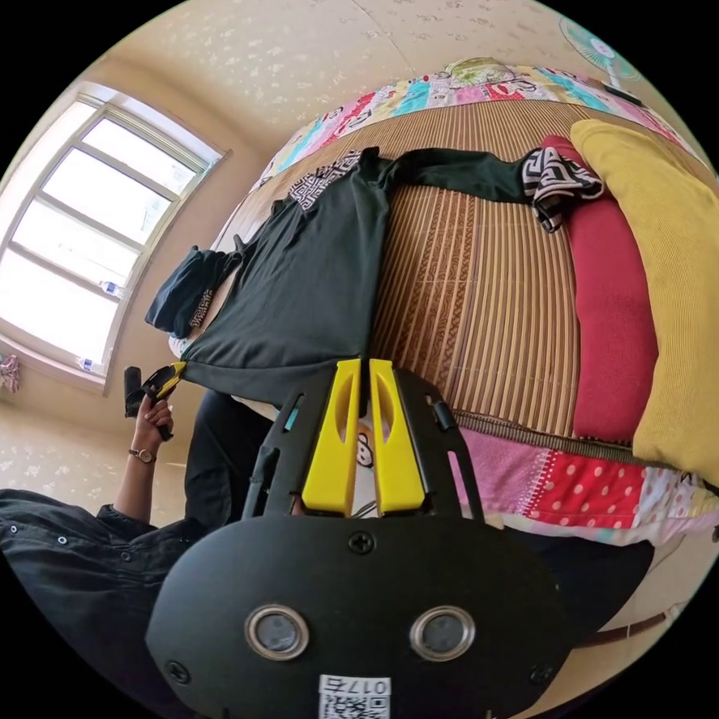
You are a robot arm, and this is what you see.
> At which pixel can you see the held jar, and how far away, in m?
I can't spot any held jar.
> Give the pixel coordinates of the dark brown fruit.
I can't spot any dark brown fruit.
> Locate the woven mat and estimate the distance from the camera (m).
[474, 296], 0.210 metres
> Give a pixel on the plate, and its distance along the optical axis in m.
I don't see the plate anywhere in the frame.
